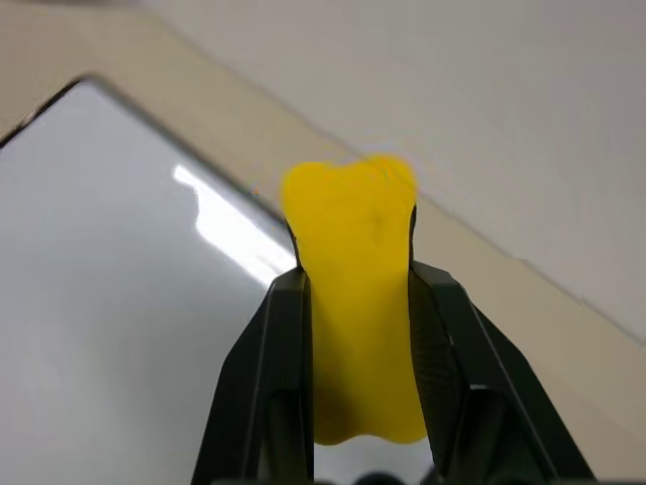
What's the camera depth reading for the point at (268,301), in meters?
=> around 0.079m
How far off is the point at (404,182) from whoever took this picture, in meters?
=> around 0.097m
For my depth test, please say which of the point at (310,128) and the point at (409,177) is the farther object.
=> the point at (310,128)
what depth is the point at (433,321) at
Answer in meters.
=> around 0.074m
